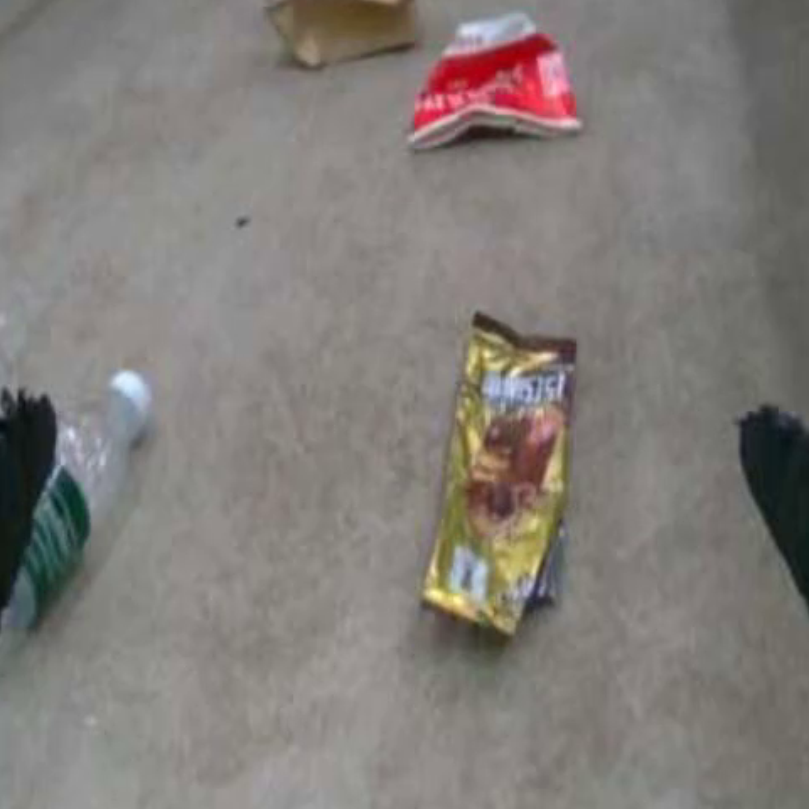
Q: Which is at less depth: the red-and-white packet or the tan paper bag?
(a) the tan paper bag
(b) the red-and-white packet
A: b
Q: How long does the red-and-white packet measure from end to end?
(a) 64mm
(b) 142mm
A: b
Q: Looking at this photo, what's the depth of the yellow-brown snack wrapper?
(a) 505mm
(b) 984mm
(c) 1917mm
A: a
